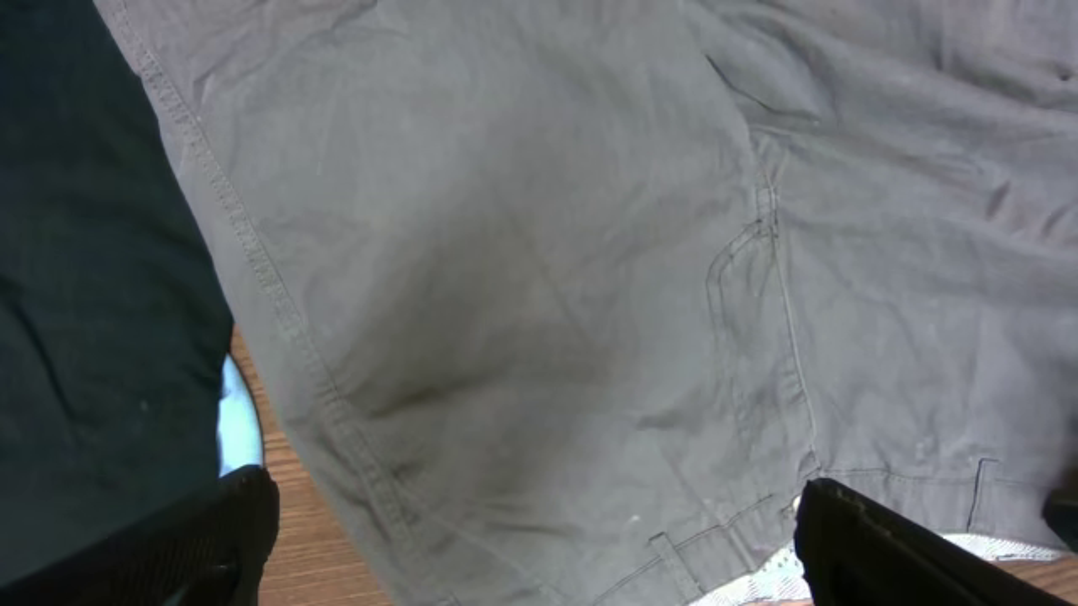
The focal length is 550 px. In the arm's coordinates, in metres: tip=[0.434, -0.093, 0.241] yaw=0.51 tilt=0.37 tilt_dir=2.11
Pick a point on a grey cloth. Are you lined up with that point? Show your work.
Grey cloth: pixel (645, 243)
Spot straight below the gripper: (543, 323)
Error right in the picture ≈ 0.063 m
Error up in the picture ≈ 0.051 m
Picture right, in the arm's axes = (cos(yaw), sin(yaw)) = (cos(0.51), sin(0.51)) = (0.873, 0.488)
Picture up, in the arm's axes = (-sin(yaw), cos(yaw)) = (-0.488, 0.873)
Move = error right * picture right + error up * picture up = 0.063 * (0.873, 0.488) + 0.051 * (-0.488, 0.873) = (0.030, 0.075) m
New position = tip + move = (0.434, -0.093) + (0.030, 0.075) = (0.464, -0.018) m
Distance to move = sqrt(0.030^2 + 0.075^2) = 0.081 m
Lined up (within 0.02 m)? 0.081 >= 0.02, so no
